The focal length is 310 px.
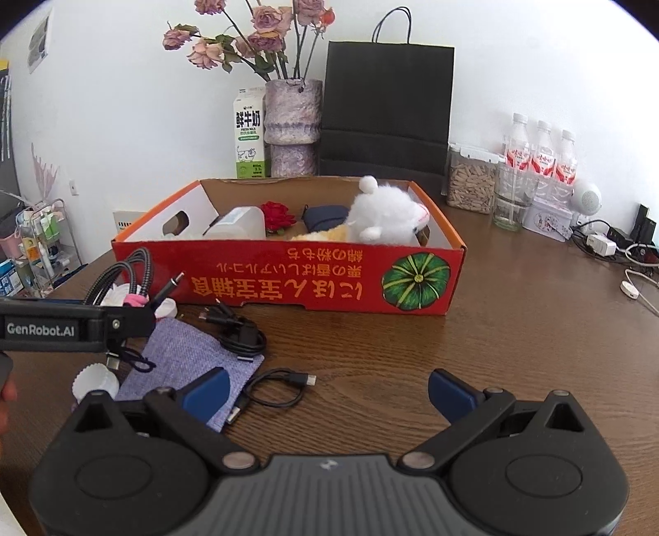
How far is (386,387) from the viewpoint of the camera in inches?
8.21

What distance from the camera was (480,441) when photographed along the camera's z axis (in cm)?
6.5

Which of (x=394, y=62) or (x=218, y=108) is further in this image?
(x=218, y=108)

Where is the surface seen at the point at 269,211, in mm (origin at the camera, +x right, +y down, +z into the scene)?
(-84, -119, 405)

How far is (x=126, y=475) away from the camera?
0.043m

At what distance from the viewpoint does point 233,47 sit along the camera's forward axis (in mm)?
469

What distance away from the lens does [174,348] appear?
209 mm

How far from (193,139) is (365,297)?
82.0 cm

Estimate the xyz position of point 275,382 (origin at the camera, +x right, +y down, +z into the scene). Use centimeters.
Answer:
(-3.9, 5.9, 21.0)

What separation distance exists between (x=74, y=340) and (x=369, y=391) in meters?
0.183

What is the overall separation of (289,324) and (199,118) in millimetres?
793

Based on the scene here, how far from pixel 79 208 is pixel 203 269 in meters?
1.527

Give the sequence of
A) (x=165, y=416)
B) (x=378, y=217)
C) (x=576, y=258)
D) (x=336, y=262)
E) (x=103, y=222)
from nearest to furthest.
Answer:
(x=165, y=416), (x=378, y=217), (x=336, y=262), (x=576, y=258), (x=103, y=222)

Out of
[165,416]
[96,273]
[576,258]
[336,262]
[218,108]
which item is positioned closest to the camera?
[165,416]

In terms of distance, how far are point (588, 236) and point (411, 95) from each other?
1.625 ft

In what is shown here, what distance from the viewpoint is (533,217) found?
48.3 centimetres

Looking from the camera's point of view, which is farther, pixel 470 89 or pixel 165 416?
pixel 470 89

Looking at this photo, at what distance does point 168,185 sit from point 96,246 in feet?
2.461

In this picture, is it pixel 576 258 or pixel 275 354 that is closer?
pixel 275 354

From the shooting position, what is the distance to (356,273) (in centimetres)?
24.9

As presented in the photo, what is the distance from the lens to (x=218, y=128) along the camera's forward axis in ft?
2.393

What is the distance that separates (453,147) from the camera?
49.4 centimetres

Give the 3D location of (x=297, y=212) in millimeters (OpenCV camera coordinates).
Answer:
(-49, -127, 446)
